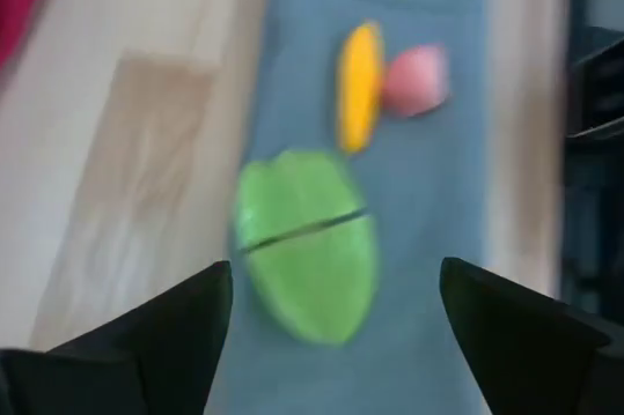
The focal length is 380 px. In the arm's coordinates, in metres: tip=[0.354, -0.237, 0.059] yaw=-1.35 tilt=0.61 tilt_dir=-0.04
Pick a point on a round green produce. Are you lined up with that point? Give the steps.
Round green produce: pixel (302, 220)
Where the gripper would land, going straight down: (313, 281)
Offset right in the image ≈ -0.004 m
Offset up in the image ≈ 0.021 m
Image right, in the arm's axes = (cos(yaw), sin(yaw)) = (cos(-1.35), sin(-1.35)) = (0.219, -0.976)
Image up, in the arm's axes = (-sin(yaw), cos(yaw)) = (0.976, 0.219)
Move = offset right × image right + offset up × image up = -0.004 × (0.219, -0.976) + 0.021 × (0.976, 0.219) = (0.020, 0.009) m
Goal = tip + move = (0.354, -0.237) + (0.020, 0.009) = (0.374, -0.228) m
Length of the move = √(0.020² + 0.009²) = 0.022 m
Lined up (within 0.02 m)? 0.022 ≥ 0.02, so no
